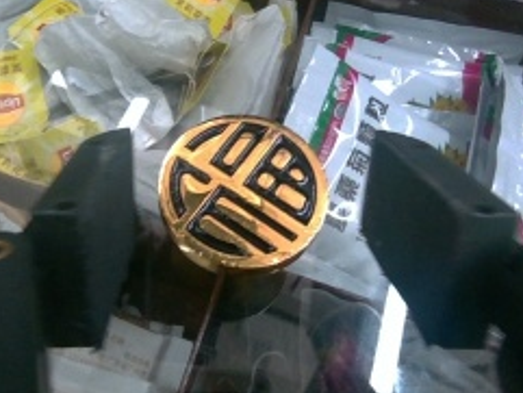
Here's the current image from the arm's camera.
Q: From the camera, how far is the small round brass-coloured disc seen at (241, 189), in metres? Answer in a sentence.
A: The estimated depth of the small round brass-coloured disc seen at (241, 189) from the camera is 0.091 metres.
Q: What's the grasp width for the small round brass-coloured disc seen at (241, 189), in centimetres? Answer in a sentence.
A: The width across the small round brass-coloured disc seen at (241, 189) works out to 3.2 centimetres.
